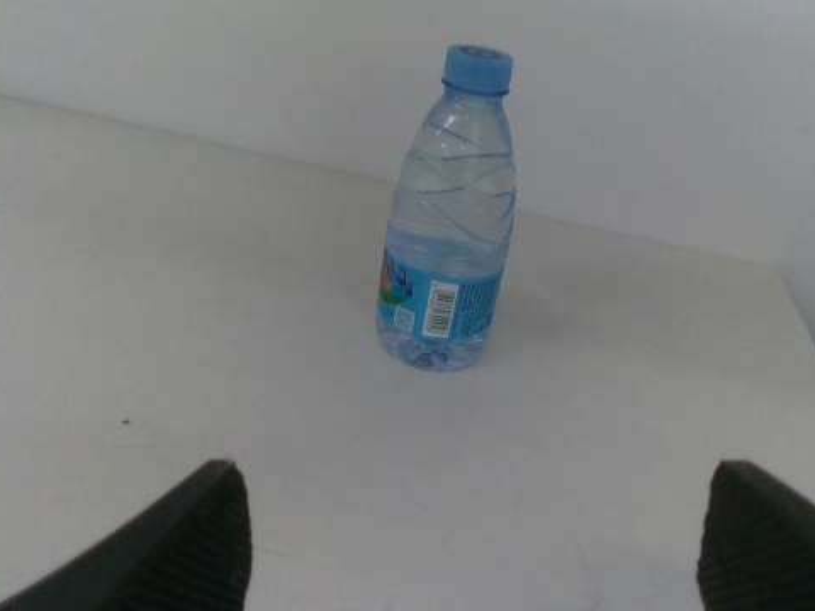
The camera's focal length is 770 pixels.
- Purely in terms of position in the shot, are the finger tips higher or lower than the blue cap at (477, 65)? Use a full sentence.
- In the shot, the finger tips appear lower than the blue cap at (477, 65).
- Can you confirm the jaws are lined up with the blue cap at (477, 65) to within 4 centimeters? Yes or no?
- No.
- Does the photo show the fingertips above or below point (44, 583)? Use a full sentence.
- In the photo, the fingertips are above point (44, 583).
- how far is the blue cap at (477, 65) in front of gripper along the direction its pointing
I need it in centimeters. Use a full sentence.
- The blue cap at (477, 65) lies ahead of the gripper tips, along the gripper axis, by 26.7 centimeters.
